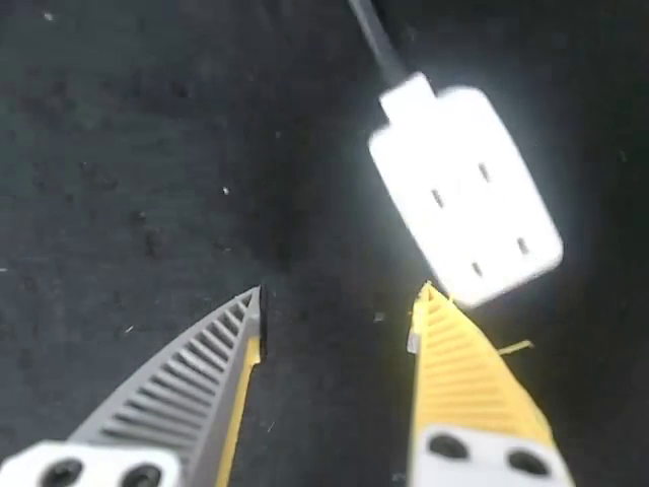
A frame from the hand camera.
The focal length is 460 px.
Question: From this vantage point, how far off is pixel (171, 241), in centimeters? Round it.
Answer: About 14 cm.

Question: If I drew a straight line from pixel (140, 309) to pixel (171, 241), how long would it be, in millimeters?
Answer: About 25 mm apart.

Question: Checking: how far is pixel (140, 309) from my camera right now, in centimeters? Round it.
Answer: Around 14 cm.

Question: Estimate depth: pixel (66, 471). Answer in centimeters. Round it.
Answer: Around 7 cm.

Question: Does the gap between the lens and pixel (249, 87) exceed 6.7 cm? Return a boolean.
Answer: True

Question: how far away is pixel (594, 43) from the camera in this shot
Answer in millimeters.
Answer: Around 121 mm.

